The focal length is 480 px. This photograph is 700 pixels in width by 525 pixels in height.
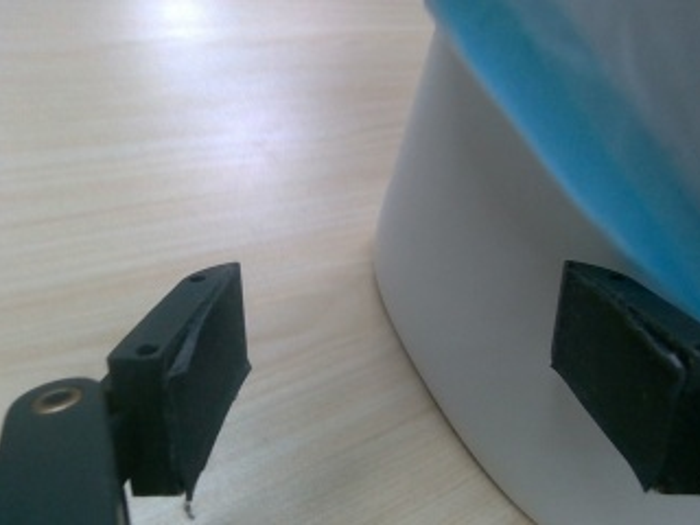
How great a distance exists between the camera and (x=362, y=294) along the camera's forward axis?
217 millimetres

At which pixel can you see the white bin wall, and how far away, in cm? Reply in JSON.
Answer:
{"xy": [480, 318], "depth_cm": 15.4}

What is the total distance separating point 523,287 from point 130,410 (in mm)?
95

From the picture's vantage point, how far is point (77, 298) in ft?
0.598

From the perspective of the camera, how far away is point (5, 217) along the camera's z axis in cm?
20.0

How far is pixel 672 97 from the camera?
3.33 inches

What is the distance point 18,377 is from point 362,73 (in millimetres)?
304

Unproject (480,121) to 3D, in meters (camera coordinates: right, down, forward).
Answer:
(0.034, -0.036, 0.122)

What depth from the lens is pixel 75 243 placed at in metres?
0.199

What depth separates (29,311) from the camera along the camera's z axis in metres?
0.174

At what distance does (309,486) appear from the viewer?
0.157 meters

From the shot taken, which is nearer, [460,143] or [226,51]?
[460,143]

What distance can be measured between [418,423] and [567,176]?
0.375 ft

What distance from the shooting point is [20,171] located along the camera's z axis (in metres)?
0.220

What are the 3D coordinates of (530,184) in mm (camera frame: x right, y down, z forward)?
(40, -17, 104)

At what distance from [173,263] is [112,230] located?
32mm

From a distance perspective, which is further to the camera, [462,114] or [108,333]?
[108,333]

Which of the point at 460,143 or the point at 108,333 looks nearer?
the point at 460,143
